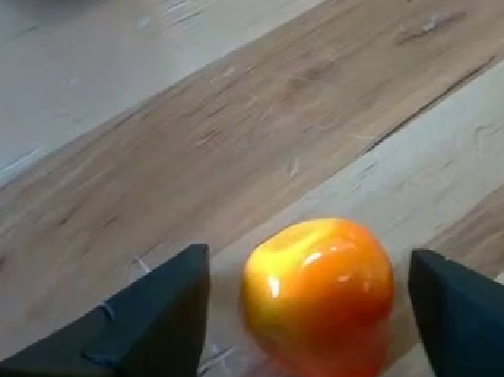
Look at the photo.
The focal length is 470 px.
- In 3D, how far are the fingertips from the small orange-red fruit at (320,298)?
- 0.019 m
